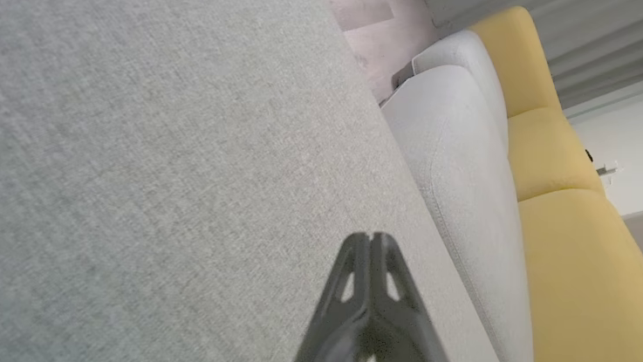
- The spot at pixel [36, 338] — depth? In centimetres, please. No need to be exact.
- About 11 cm.
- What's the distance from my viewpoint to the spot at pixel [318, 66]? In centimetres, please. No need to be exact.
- About 31 cm from the camera.
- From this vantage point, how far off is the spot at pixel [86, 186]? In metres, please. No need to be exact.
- I'd estimate 0.14 m.
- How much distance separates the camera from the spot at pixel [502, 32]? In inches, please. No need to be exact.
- Approximately 99 in.
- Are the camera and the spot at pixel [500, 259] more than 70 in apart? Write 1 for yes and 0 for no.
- 0
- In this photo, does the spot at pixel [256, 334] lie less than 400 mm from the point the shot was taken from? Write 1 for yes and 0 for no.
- 1
